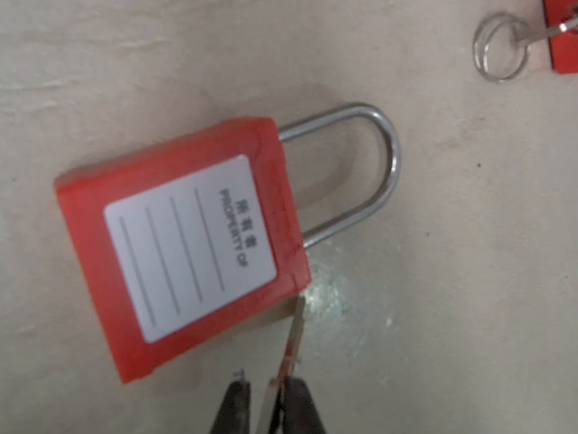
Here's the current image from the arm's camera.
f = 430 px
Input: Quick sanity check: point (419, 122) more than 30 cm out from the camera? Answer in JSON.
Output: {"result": false}
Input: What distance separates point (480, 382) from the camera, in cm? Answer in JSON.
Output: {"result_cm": 17.7}
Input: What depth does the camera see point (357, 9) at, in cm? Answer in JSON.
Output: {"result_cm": 12.0}
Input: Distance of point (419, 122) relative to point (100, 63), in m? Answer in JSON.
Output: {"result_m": 0.097}
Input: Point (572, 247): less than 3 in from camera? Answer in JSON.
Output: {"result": false}
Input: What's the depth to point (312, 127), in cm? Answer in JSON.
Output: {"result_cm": 11.4}
